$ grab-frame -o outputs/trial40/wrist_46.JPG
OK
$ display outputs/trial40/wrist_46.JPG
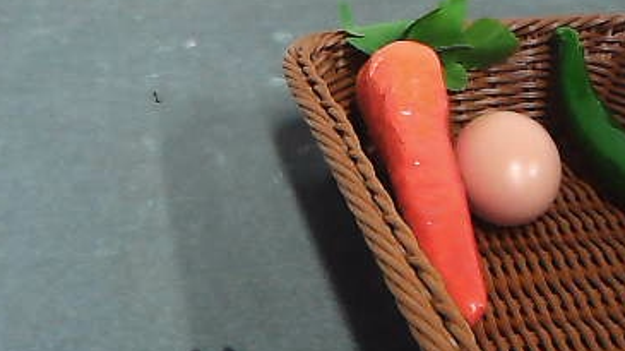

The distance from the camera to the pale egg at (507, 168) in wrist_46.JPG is 31.7 centimetres.
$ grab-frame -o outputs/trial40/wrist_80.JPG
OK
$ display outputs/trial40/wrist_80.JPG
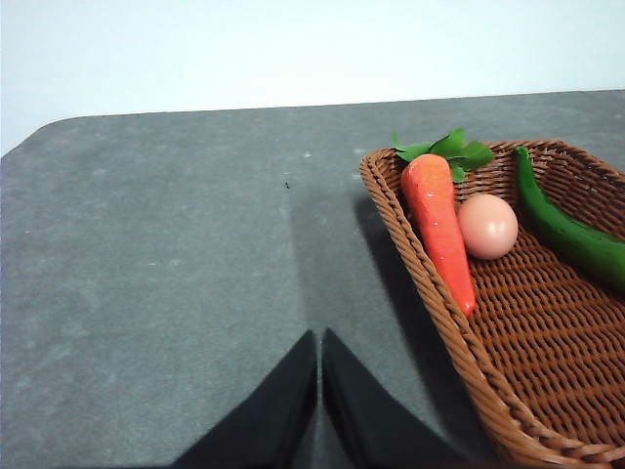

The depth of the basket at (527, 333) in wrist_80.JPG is 27.5 centimetres.
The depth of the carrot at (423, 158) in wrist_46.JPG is 31.8 centimetres.
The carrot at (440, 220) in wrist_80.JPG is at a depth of 31.8 centimetres.
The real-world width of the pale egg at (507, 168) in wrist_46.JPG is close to 4.2 centimetres.
